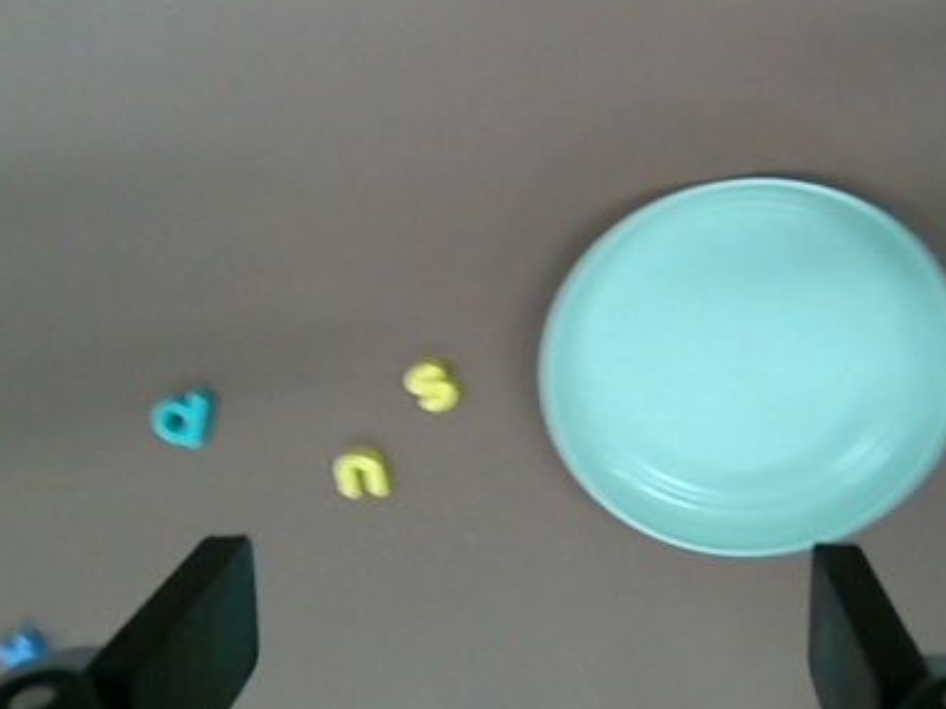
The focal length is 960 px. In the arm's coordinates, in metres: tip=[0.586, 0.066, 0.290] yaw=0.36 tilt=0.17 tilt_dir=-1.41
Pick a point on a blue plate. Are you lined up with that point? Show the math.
Blue plate: at (755, 355)
Spot straight below the gripper: (595, 169)
Gap right in the image ≈ 0.078 m
Gap up in the image ≈ -0.094 m
Image right, in the arm's axes = (cos(yaw), sin(yaw)) = (cos(0.36), sin(0.36)) = (0.936, 0.352)
Image up, in the arm's axes = (-sin(yaw), cos(yaw)) = (-0.352, 0.936)
Move = gap right × image right + gap up × image up = 0.078 × (0.936, 0.352) + (-0.094) × (-0.352, 0.936) = (0.106, -0.061) m
Goal = tip + move = (0.586, 0.066) + (0.106, -0.061) = (0.692, 0.005) m
Length of the move = √(0.106² + (-0.061)²) = 0.122 m
Lined up (within 0.02 m)? 0.122 ≥ 0.02, so no
